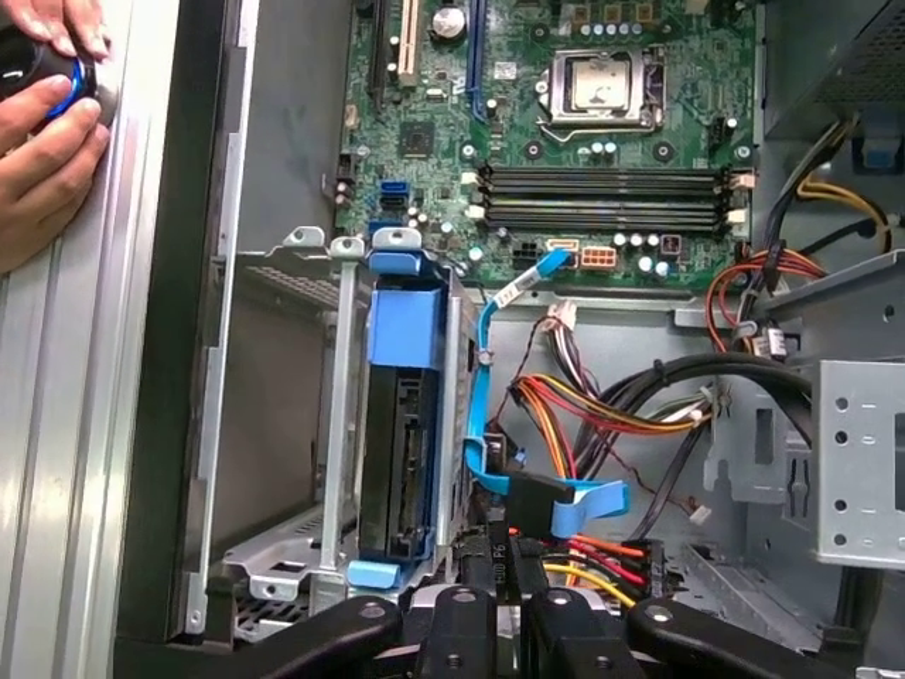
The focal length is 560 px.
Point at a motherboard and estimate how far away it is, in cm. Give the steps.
Position in the image: (516, 128)
Opposite edges: (342, 146), (754, 146)
Size in the image = 754 - 342 = 412 px
Physical size: about 24.6 cm
Depth = focal length * physical size / size in the image = 560 * 24.6 / 412 = 33.4 cm
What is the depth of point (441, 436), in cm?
20.1
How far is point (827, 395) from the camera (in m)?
0.17
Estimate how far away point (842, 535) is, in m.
0.17
